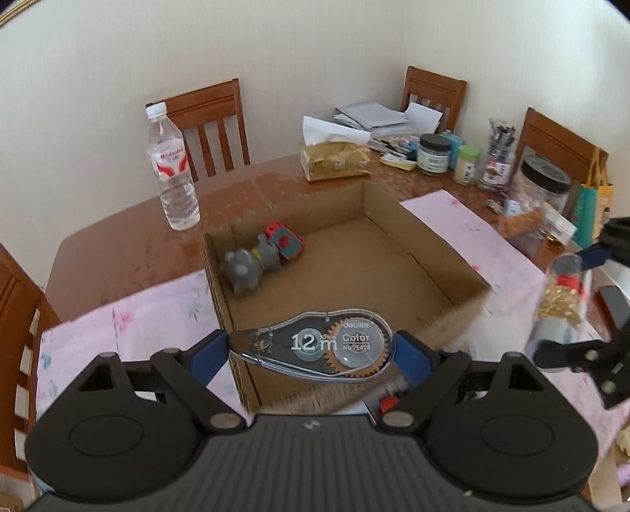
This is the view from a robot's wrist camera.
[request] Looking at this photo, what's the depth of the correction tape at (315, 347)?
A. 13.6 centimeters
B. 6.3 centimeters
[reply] A.
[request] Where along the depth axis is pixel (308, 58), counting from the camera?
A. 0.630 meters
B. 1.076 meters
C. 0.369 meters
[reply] B.
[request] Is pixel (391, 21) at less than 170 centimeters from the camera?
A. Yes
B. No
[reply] A.
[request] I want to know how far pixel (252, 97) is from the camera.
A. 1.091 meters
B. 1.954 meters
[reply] A.
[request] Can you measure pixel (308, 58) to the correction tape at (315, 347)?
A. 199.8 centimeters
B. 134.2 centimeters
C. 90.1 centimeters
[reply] B.
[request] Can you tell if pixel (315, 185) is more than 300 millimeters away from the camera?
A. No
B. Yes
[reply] B.
